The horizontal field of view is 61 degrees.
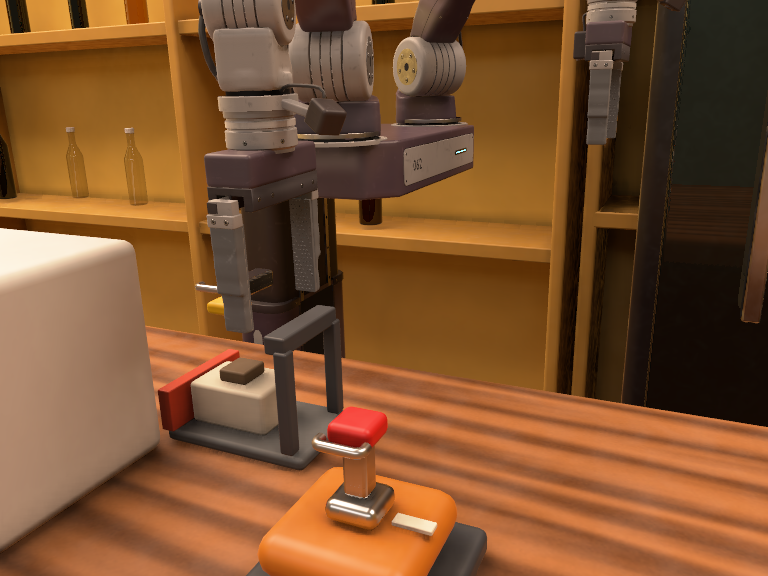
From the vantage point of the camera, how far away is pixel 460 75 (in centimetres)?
121.4

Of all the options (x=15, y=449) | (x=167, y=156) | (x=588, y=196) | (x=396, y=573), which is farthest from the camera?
(x=167, y=156)

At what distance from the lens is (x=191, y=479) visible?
0.67 metres

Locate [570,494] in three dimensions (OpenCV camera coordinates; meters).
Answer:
(0.181, 0.200, 0.634)

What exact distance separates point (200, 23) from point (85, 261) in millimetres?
241

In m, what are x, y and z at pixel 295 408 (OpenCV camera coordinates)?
(-0.091, 0.124, 0.676)

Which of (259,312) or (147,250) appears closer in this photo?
(259,312)

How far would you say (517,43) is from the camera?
181.2 centimetres

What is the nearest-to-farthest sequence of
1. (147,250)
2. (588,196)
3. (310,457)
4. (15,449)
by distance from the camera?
(15,449)
(310,457)
(588,196)
(147,250)

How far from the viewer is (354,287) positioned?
2249 mm

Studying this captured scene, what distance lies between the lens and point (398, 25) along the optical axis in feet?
5.91

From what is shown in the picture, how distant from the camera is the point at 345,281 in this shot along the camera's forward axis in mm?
2258

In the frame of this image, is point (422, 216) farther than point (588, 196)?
Yes

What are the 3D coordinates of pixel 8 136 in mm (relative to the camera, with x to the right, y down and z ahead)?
(-1575, -636, 2746)

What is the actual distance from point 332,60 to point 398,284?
135.6cm

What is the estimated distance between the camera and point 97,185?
2.62m

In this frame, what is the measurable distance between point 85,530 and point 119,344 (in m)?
0.17

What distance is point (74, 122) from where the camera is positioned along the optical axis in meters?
2.58

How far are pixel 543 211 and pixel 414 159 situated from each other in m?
1.04

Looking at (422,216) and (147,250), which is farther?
(147,250)

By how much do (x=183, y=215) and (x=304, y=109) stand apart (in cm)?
178.0

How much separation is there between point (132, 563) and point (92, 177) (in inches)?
93.36

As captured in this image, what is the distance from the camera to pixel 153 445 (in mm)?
718
